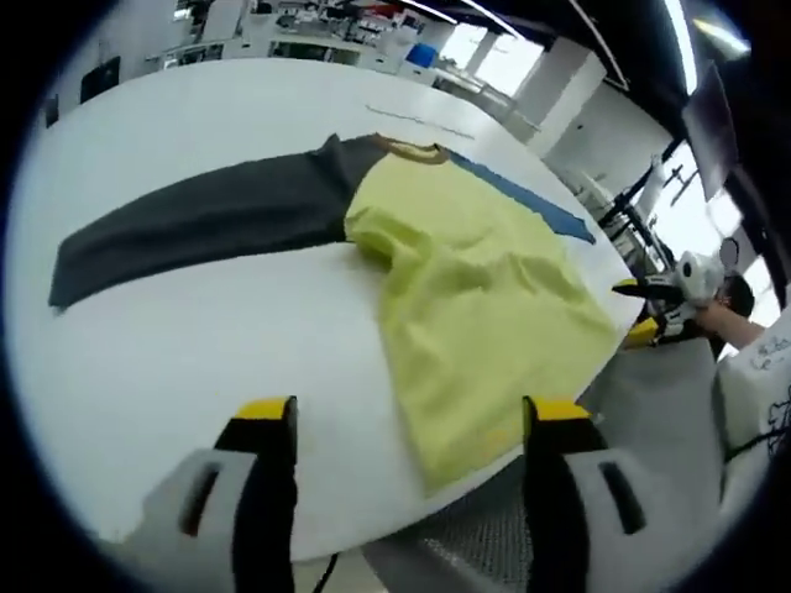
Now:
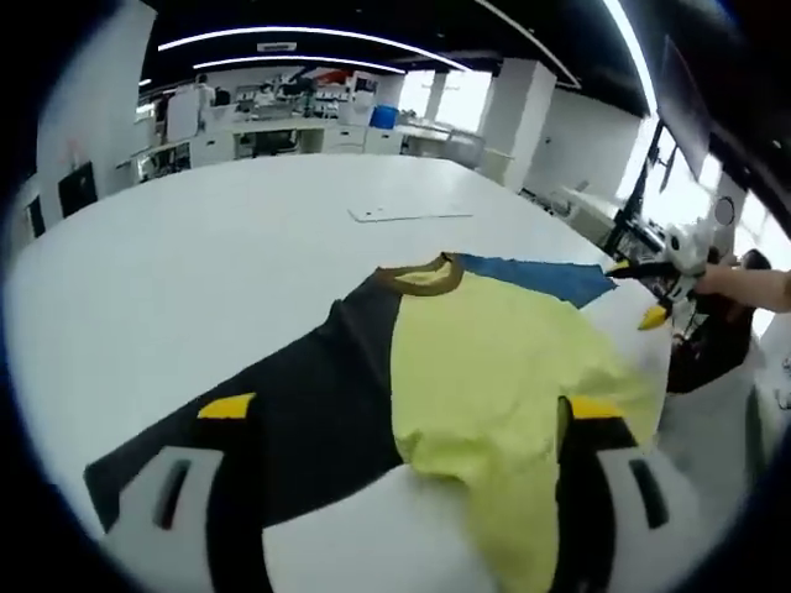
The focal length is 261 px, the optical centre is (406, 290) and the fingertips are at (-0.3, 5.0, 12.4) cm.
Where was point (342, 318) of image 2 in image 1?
[333, 149]
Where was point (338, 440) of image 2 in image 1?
[297, 210]
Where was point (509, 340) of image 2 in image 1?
[471, 207]
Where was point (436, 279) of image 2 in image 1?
[422, 155]
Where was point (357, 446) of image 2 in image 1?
[311, 217]
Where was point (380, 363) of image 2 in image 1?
[352, 178]
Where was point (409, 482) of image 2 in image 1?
[343, 253]
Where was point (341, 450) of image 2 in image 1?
[297, 216]
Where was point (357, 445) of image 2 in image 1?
[312, 216]
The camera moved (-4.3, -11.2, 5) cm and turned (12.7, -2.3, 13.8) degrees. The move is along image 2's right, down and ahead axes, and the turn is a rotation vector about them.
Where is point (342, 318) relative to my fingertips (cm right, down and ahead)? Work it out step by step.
Same point in image 1: (333, 149)
Lens distortion: too large to triangulate
Depth by eye ≈ 26.5 cm
Right of the camera ≈ -6.7 cm
Down from the camera ≈ 3.0 cm
From the fingertips = (right, down, depth) − fingertips = (-6.7, 3.0, 26.5) − (-0.3, 5.0, 12.4) = (-6.4, -2.0, 14.1) cm
If I closed now, would that point be between the fingertips? no
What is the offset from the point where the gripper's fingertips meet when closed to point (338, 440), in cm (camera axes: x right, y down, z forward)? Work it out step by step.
Same point in image 1: (297, 210)
Lens distortion: too large to triangulate
Depth by eye ≈ 17.0 cm
Right of the camera ≈ -5.2 cm
Down from the camera ≈ 11.4 cm
From the fingertips = (right, down, depth) − fingertips = (-5.2, 11.4, 17.0) − (-0.3, 5.0, 12.4) = (-4.9, 6.4, 4.6) cm
If I closed now, would that point be between the fingertips? no
